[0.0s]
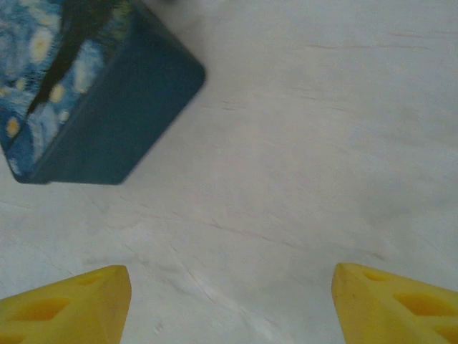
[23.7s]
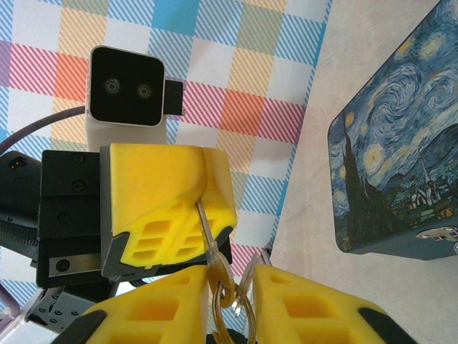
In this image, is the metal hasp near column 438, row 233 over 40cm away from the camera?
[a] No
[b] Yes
a

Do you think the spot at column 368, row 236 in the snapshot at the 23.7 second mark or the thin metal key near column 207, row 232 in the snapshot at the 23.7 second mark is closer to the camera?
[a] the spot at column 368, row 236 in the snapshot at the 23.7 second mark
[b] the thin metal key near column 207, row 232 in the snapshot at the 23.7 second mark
b

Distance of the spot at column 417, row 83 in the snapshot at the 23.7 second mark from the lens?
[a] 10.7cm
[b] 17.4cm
b

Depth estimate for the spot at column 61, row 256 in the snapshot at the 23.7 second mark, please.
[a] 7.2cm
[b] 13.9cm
b

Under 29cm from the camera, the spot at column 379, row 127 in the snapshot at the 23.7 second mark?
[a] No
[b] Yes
b

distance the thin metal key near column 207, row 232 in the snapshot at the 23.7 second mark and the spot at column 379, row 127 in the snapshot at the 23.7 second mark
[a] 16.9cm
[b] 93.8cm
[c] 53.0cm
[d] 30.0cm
a

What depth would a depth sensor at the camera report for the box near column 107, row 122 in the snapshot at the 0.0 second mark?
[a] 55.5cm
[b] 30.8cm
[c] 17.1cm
c

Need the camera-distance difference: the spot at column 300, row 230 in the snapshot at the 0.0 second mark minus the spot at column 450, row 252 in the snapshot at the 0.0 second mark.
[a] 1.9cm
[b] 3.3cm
b

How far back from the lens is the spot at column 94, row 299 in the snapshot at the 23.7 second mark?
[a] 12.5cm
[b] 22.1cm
b

